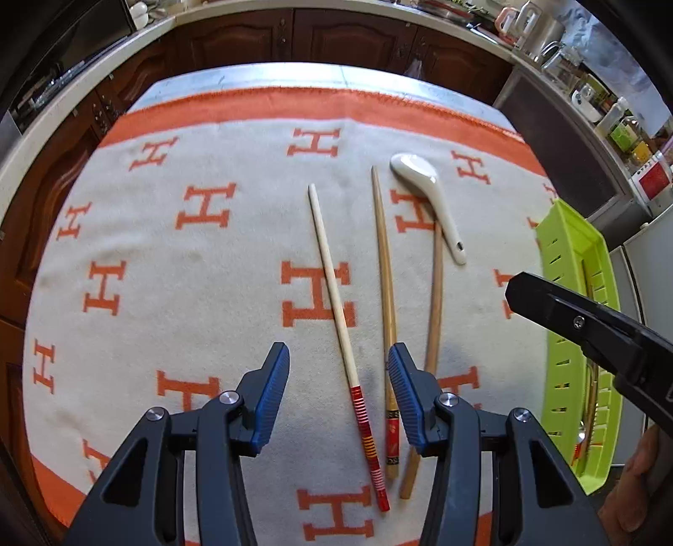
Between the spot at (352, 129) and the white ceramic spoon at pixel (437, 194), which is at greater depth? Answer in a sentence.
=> For the spot at (352, 129) versus the white ceramic spoon at pixel (437, 194), the deeper object is the spot at (352, 129).
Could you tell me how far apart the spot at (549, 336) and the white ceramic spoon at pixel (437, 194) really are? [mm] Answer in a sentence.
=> The estimated distance from the white ceramic spoon at pixel (437, 194) to the spot at (549, 336) is 169 mm.
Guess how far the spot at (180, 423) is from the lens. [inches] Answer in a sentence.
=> The camera is separated from the spot at (180, 423) by 2.6 in.
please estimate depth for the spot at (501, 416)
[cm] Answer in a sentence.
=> In this image, the depth of the spot at (501, 416) is roughly 6.9 cm.
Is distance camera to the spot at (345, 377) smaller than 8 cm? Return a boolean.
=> False
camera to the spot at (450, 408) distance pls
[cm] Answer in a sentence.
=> Seen from the camera, the spot at (450, 408) lies at a depth of 7.2 cm.
